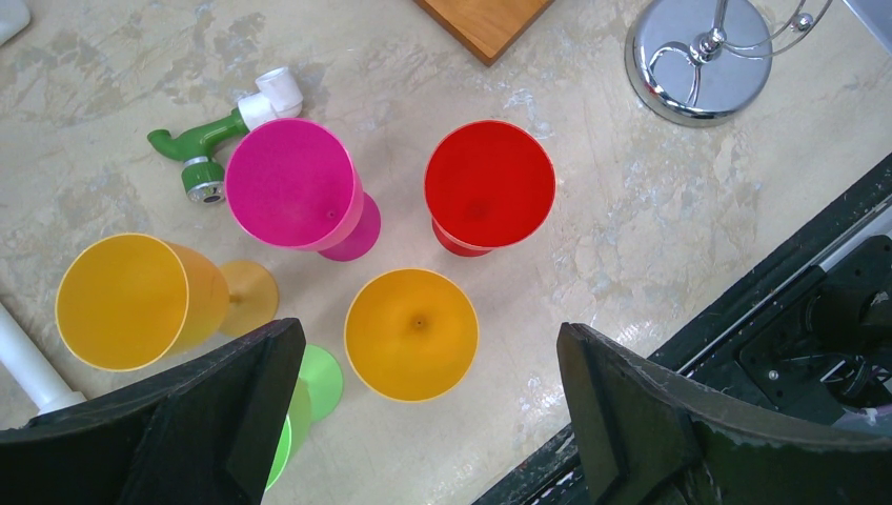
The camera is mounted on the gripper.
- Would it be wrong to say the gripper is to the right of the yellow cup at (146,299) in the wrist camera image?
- no
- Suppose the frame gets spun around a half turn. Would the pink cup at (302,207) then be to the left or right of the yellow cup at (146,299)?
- left
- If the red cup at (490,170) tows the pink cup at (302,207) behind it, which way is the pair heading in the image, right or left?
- right
